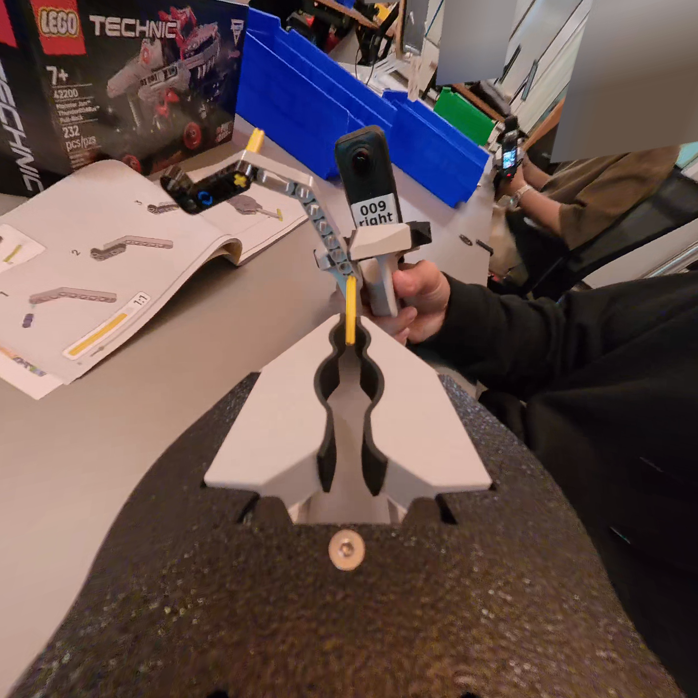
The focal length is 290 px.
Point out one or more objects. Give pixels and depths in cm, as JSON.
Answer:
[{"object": "long yellow axle", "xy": [350, 302], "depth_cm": 14.3}, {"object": "Lego box", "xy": [113, 75], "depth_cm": 22.5}, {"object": "grey table", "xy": [151, 434], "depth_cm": 18.3}, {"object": "short yellow axle", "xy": [255, 139], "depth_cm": 11.2}, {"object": "open instruction booklet", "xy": [113, 272], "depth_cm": 21.6}, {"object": "grey bent Lego beam", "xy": [321, 223], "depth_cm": 12.6}]

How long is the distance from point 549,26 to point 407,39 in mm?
5625

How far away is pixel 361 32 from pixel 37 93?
457.2cm

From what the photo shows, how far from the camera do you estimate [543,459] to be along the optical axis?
0.267 metres

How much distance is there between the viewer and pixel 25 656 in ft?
0.395

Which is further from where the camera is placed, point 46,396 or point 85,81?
point 85,81

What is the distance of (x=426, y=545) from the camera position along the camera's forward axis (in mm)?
51

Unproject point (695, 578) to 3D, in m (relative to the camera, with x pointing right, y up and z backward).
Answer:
(0.221, -0.146, -0.186)

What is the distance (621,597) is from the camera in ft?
0.656

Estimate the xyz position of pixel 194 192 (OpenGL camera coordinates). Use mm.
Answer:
(-55, 56, -105)

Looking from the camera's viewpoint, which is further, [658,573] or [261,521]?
[658,573]

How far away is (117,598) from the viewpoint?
0.047 m

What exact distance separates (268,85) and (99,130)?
0.976 feet

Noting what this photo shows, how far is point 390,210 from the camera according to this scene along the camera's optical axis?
26.9cm

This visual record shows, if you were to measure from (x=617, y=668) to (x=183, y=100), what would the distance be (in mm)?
449

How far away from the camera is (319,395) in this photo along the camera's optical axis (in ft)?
0.287

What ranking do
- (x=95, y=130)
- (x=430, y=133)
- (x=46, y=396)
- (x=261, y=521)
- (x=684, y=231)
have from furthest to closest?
(x=684, y=231) > (x=430, y=133) > (x=95, y=130) > (x=46, y=396) > (x=261, y=521)

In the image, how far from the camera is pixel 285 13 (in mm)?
2703
